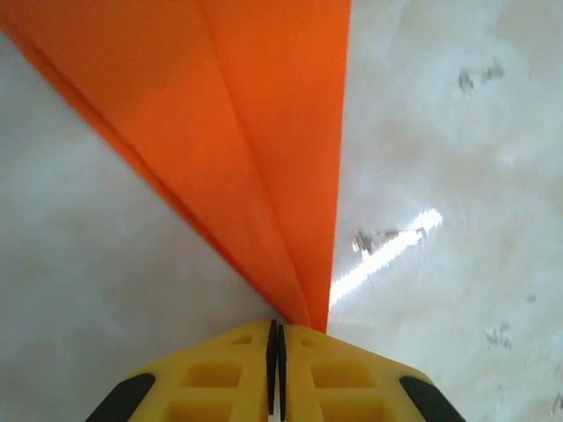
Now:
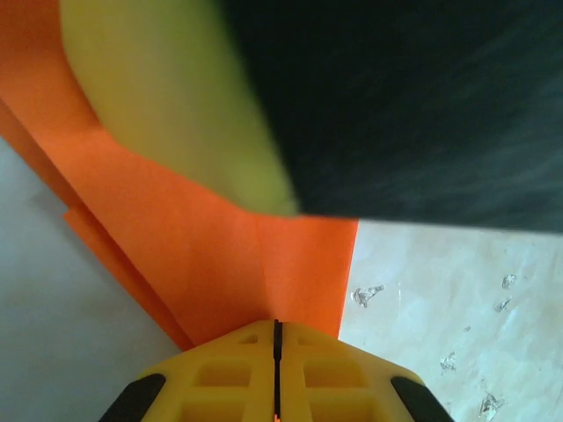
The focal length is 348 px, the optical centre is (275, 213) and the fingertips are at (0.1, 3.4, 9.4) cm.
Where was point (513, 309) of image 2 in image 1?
out of view
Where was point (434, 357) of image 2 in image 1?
[476, 326]
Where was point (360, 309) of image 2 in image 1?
[364, 255]
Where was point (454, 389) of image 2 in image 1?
[509, 370]
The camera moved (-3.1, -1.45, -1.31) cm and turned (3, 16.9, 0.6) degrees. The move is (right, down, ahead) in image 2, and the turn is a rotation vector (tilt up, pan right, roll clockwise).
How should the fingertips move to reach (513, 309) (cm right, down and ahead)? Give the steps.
Same point in image 1: out of view, so can't triangulate
Depth: about 15.3 cm
Right of the camera: about 10.6 cm
Down from the camera: about 4.3 cm
From the fingertips = (right, down, depth) - fingertips = (10.6, 4.3, 15.3) - (0.1, 3.4, 9.4) = (10.5, 0.9, 5.9) cm
Is that point where the fingertips would close? no
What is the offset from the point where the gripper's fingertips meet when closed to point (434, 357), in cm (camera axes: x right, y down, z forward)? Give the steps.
Same point in image 1: (476, 326)
Lens distortion: small
Without the rotation = (476, 326) rotated by (-3, -16.9, -0.6) degrees = (359, 331)
Parallax in x = 359 - 434 = -75 px
Pixels from centre = 359 - 275 = 84 px
Depth = (focal length * move right - pixels from centre * move ahead) / parallax = (348 * (-3.1) - 84 * (-1.31)) / (-75) = (-1078.8 - (-110.04)) / (-75) = -968.76 / (-75) = 12.9 cm
Right of the camera = (x - centre x) * depth / focal length = (434 - 275) * 12.9 / 348 = 5.9 cm
Down from the camera = (y - centre y) * depth / focal length = (357 - 213) * 12.9 / 348 = 5.3 cm
From the fingertips = (right, down, depth) - fingertips = (5.9, 5.3, 12.9) - (0.1, 3.4, 9.4) = (5.8, 1.9, 3.5) cm
Is that point where the fingertips would close? no
